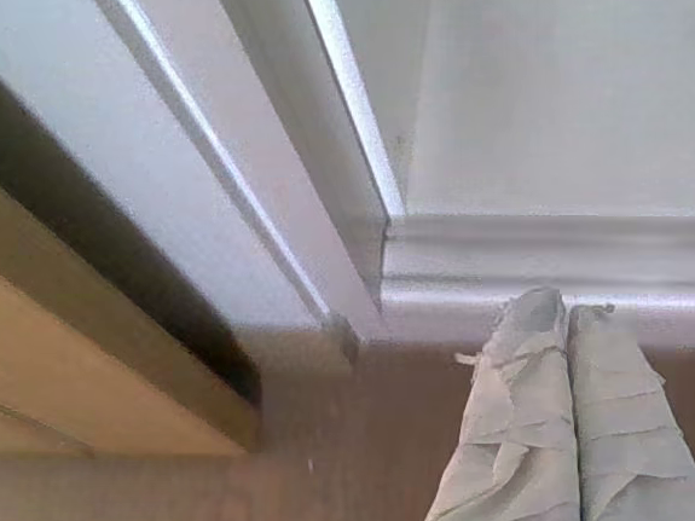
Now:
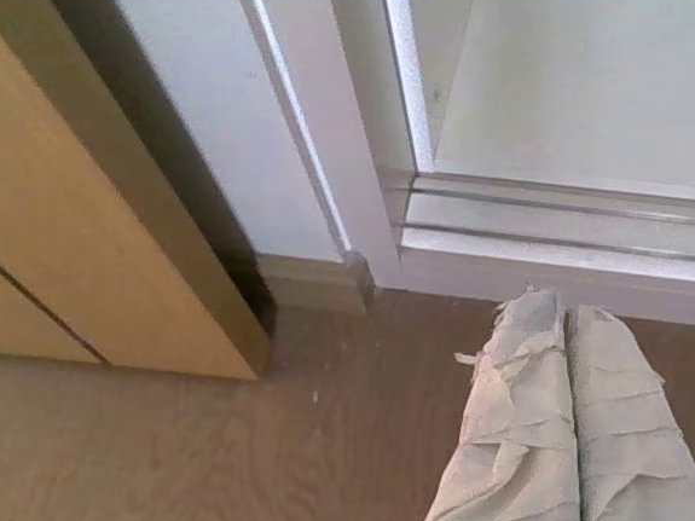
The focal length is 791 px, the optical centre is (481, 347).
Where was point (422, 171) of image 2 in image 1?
[393, 216]
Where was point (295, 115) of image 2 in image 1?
[250, 204]
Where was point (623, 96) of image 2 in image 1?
[594, 114]
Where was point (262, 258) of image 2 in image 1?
[236, 326]
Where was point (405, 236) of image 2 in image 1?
[384, 289]
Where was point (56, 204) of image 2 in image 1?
[9, 342]
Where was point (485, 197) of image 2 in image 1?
[461, 240]
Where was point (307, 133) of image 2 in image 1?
[266, 218]
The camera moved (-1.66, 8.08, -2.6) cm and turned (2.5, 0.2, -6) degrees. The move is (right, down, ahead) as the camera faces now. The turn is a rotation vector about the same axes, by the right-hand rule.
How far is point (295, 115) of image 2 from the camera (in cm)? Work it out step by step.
Match in image 1: (250, 204)
Lens distortion: small
Without the rotation = (250, 204) rotated by (-2.5, -0.2, 6) degrees = (263, 216)
Shift in y = 216 - 115 = 101 px
Pixels from centre = 216 - 347 = -131 px
Depth = (focal length * move down - pixels from centre * move ahead) / shift = (791 * 8.08 - (-131) * (-2.6)) / 101 = (6391.28 - 340.6) / 101 = 6050.68 / 101 = 59.9 cm
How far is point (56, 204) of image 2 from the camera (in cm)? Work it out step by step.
Match in image 1: (9, 342)
Lens distortion: small
Without the rotation = (9, 342) rotated by (-2.5, -0.2, 6) degrees = (7, 327)
Shift in y = 327 - 204 = 123 px
Pixels from centre = 327 - 347 = -20 px
Depth = (focal length * move down - pixels from centre * move ahead) / shift = (791 * 8.08 - (-20) * (-2.6)) / 123 = (6391.28 - 52) / 123 = 6339.28 / 123 = 51.5 cm
